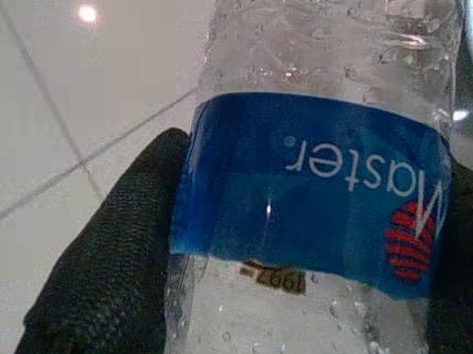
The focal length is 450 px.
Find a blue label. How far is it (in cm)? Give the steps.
Pixel: (325, 141)
Opposite edges: (185, 163), (445, 215)
Apparent size = sqrt((445 - 185)^2 + (215 - 163)^2) = 265 px
True size ≈ 4.3 cm
Distance = focal length * true size / apparent size = 450 * 4.3 / 265 = 7.3 cm
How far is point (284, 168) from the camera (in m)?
0.07
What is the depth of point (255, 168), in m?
0.07
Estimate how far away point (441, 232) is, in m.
0.07
